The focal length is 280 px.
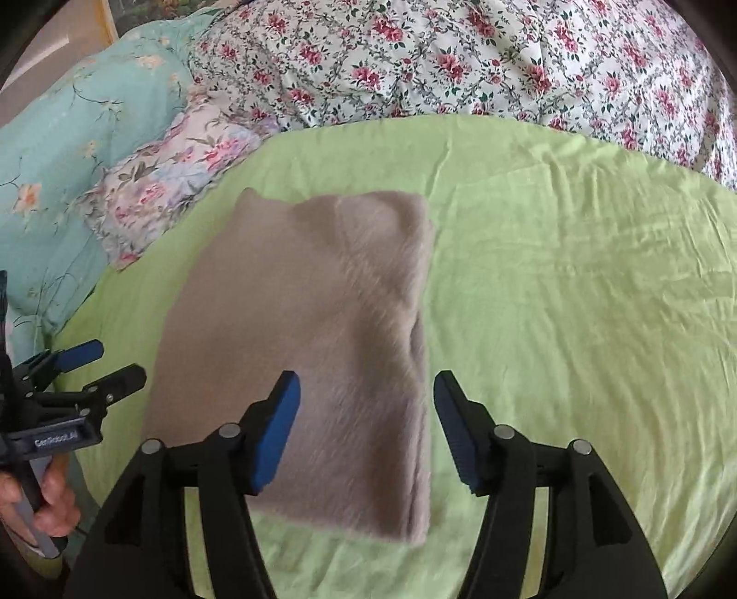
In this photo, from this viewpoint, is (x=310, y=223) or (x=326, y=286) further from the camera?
(x=310, y=223)

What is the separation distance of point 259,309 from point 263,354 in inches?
1.34

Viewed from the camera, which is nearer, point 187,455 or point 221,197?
point 187,455

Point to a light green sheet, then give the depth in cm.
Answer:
[576, 300], 19.3 cm

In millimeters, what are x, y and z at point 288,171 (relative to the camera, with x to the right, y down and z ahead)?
(-124, -214, 408)

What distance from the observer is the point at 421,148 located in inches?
13.64

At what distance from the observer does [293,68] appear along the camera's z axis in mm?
366

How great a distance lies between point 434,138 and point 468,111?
112 mm

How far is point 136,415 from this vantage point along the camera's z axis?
0.213 meters

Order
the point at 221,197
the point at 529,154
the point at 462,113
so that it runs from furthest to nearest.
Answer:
the point at 221,197 > the point at 462,113 > the point at 529,154

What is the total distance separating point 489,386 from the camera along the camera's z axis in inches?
6.88

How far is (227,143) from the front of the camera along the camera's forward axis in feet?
1.533

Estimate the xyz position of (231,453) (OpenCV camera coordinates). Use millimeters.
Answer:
(-37, 41, 65)

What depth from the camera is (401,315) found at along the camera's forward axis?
0.538 ft

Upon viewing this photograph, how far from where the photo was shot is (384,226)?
0.721 feet

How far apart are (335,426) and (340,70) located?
0.505 metres

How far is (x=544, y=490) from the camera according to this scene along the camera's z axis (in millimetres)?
122

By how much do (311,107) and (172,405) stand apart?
0.548m

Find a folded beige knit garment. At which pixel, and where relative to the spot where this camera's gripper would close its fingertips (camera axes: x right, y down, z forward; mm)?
(304, 350), offset (-38, -9, 36)
